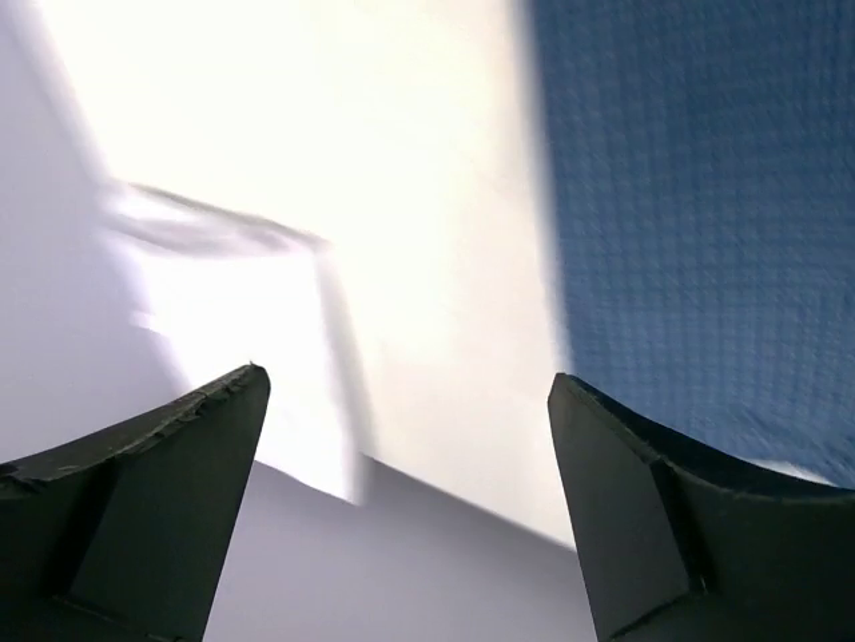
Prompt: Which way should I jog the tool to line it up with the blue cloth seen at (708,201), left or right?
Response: That's right.

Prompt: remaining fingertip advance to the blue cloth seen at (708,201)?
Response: Around 8.0 cm forward.

